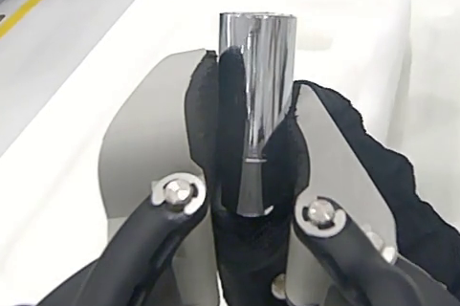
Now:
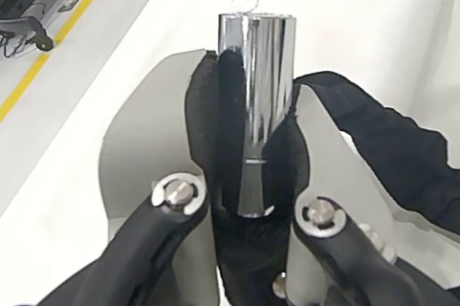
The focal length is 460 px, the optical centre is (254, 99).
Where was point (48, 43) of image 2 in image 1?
out of view
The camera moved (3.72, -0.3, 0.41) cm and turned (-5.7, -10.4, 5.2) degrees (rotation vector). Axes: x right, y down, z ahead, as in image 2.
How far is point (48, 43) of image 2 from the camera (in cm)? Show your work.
Match in image 1: out of view, so can't triangulate
Depth ~ 203.8 cm
